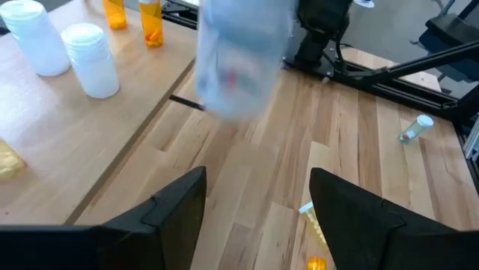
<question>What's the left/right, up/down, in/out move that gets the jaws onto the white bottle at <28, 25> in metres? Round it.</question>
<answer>0.19 metres left, then 0.08 metres up, then 0.13 metres forward.</answer>
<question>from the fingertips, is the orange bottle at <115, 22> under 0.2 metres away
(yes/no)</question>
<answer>No.</answer>
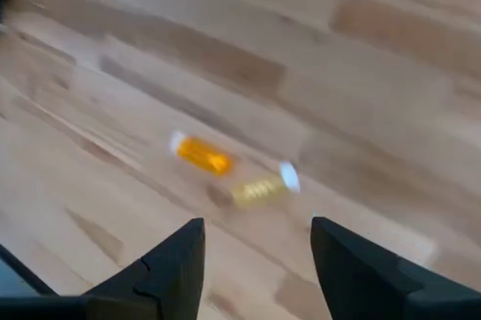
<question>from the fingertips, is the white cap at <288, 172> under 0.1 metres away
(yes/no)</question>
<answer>No.</answer>
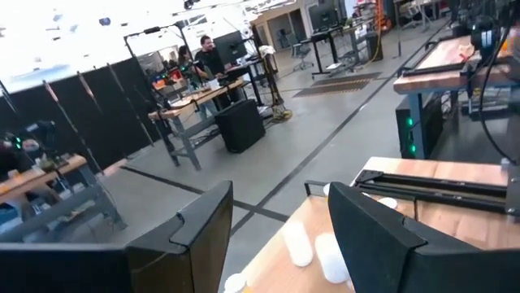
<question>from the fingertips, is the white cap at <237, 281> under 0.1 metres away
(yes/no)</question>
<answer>No.</answer>
